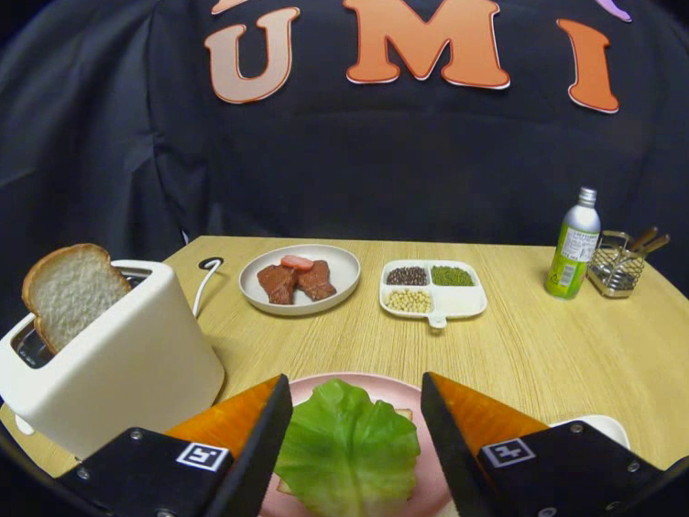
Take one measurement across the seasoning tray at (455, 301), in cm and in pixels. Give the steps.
Actual span: about 17.0 cm
Opposite edges: (379, 294), (485, 294)
Apparent span = 485 - 379 = 106 px
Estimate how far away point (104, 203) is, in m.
0.656
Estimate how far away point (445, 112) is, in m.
0.585
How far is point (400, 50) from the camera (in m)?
0.523
